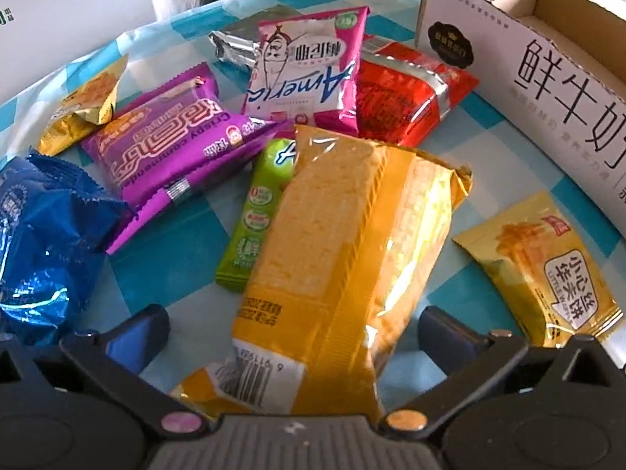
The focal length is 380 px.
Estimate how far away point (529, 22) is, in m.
0.293
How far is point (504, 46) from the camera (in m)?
0.191
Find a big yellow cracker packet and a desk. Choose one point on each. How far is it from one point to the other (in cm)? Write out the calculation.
Big yellow cracker packet: at (350, 244), depth ≈ 11.0 cm
Desk: at (206, 229), depth ≈ 17.5 cm
Gap in the image plane ≈ 5.7 cm
Depth gap = 17.5 - 11.0 = 6.5 cm
Total distance = √(gap in the image plane² + depth gap²) = √(5.7² + 6.5²) = 8.6 cm
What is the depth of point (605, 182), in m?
0.167
